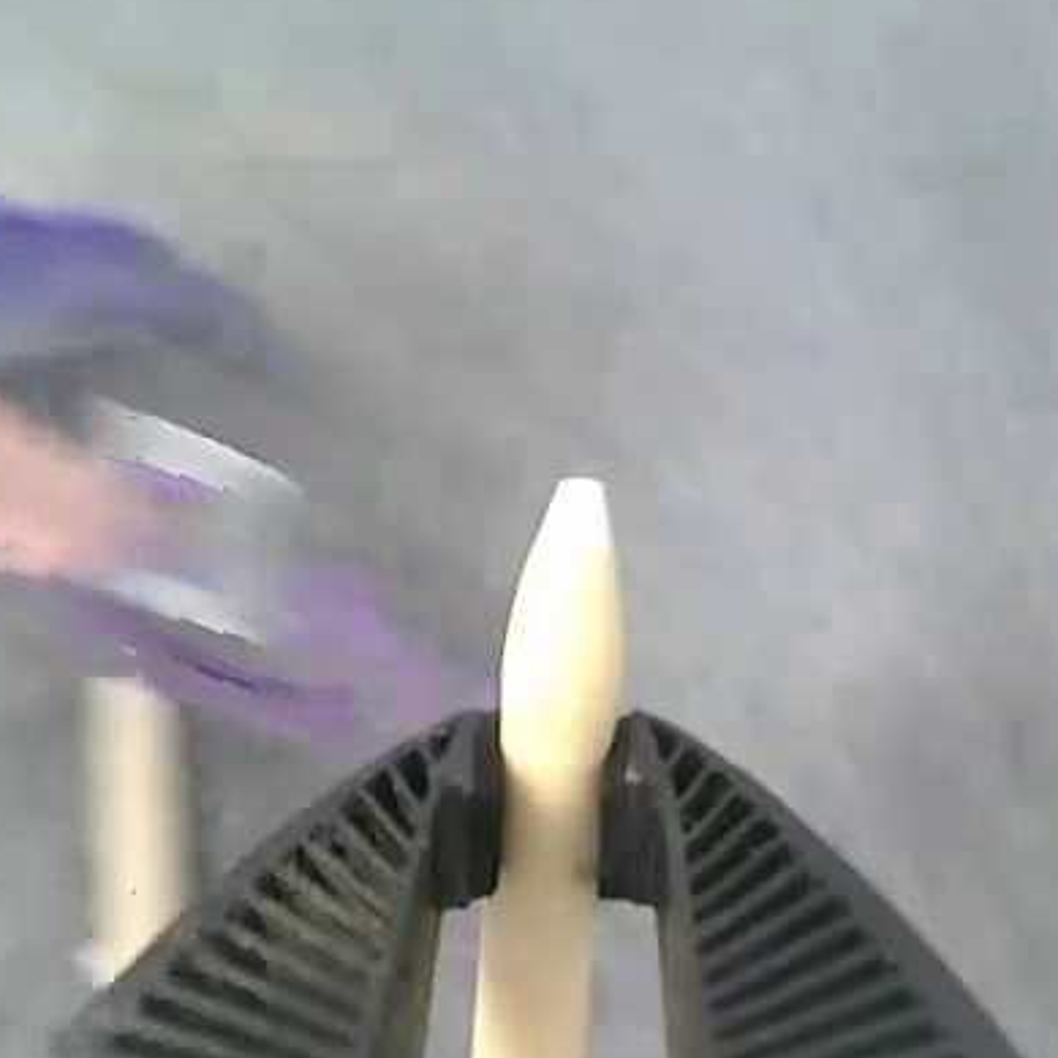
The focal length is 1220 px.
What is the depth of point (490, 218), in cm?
28.7
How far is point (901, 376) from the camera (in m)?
0.260
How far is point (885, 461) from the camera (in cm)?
25.4
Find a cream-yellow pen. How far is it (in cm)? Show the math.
Position in the image: (556, 613)
Edges: (500, 836), (598, 844)
Size in the image = sqrt((598 - 500)^2 + (844 - 836)^2) = 98 px
True size: about 1.0 cm
Depth = focal length * true size / size in the image = 1220 * 1.0 / 98 = 12.4 cm
